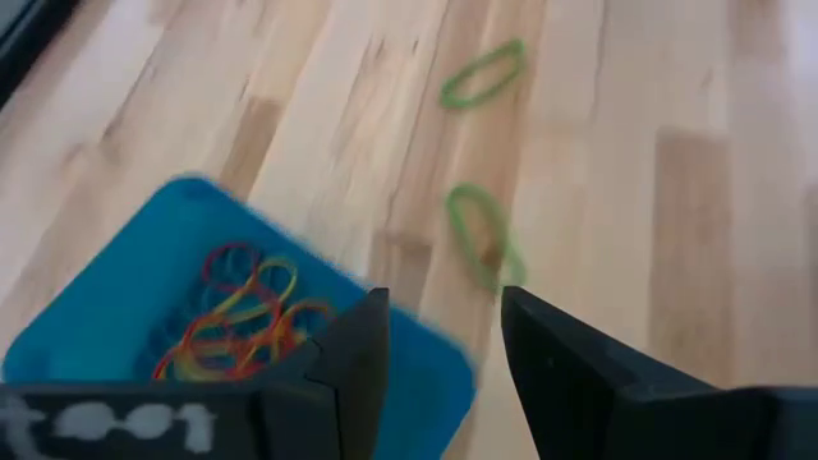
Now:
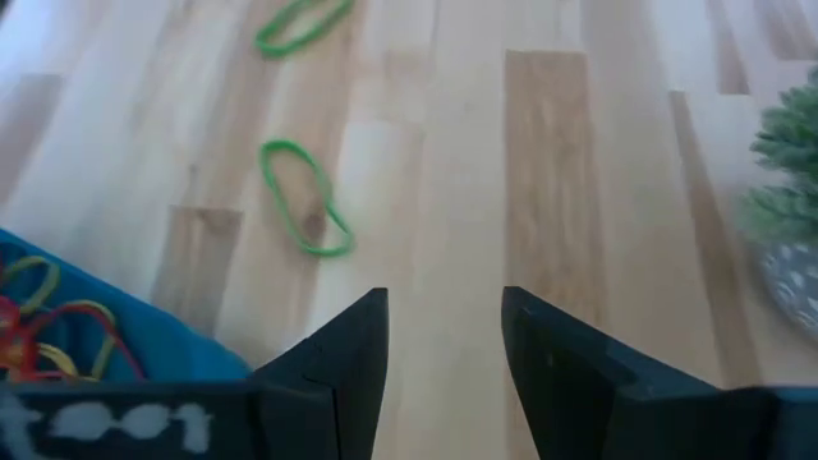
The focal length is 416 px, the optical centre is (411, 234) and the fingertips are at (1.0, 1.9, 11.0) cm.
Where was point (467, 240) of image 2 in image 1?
[616, 293]
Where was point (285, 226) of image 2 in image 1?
[467, 260]
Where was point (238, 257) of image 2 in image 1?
[430, 280]
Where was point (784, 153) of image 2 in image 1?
out of view
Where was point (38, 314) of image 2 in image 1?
[288, 306]
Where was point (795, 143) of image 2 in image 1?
out of view
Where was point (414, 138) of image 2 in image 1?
[575, 199]
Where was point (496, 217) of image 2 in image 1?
[641, 277]
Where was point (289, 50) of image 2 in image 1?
[468, 103]
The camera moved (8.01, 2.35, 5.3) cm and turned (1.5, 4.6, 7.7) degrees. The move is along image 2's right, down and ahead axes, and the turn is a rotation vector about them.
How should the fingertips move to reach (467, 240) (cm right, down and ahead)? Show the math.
Match in image 1: (616, 293)
Lens distortion: small
Corrected for the turn = (616, 293) rotated by (-1.5, -4.6, -7.7) degrees = (583, 277)
Parallax in x = 583 − 467 = 116 px
Pixels from centre = 583 − 411 = 172 px
Depth = (focal length × move right − pixels from centre × move ahead) ÷ parallax = (416 × 8.01 − 172 × 5.3) ÷ 116 = (3332.16 − 911.6) ÷ 116 = 2420.56 ÷ 116 = 20.9 cm
Right of the camera = (x − centre x) × depth ÷ focal length = (467 − 411) × 20.9 ÷ 416 = 2.8 cm
Down from the camera = (y − centre y) × depth ÷ focal length = (240 − 234) × 20.9 ÷ 416 = 0.3 cm
From the fingertips = (right, down, depth) − fingertips = (2.8, 0.3, 20.9) − (1.0, 1.9, 11.0) = (1.8, -1.6, 9.9) cm
Would closing now pinch that exact spot? no
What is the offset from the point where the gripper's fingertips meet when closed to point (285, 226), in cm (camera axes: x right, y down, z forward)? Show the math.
Match in image 1: (467, 260)
Lens distortion: small
Corrected for the turn = (467, 260) rotated by (-1.5, -4.6, -7.7) degrees = (437, 265)
Parallax in x = 437 − 285 = 152 px
Pixels from centre = 437 − 411 = 26 px
Depth = (focal length × move right − pixels from centre × move ahead) ÷ parallax = (416 × 8.01 − 26 × 5.3) ÷ 152 = (3332.16 − 137.8) ÷ 152 = 3194.36 ÷ 152 = 21.0 cm
Right of the camera = (x − centre x) × depth ÷ focal length = (285 − 411) × 21.0 ÷ 416 = -6.4 cm
Down from the camera = (y − centre y) × depth ÷ focal length = (226 − 234) × 21.0 ÷ 416 = -0.4 cm
From the fingertips = (right, down, depth) − fingertips = (-6.4, -0.4, 21.0) − (1.0, 1.9, 11.0) = (-7.4, -2.3, 10.0) cm
Would closing now pinch that exact spot? no
